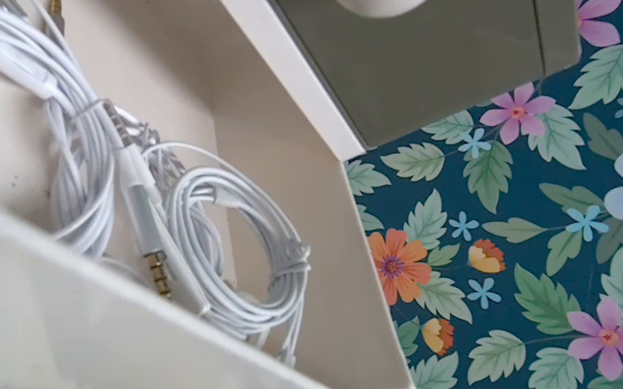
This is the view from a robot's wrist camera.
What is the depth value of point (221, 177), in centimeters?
approximately 17.6 centimeters
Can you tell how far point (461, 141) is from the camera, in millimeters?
approximately 727 millimeters
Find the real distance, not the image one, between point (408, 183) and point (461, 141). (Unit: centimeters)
approximately 7.8 centimeters
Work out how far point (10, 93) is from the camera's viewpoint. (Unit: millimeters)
approximately 114 millimeters
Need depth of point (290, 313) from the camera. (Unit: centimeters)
approximately 16.3 centimeters
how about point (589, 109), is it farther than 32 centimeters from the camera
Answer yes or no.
yes
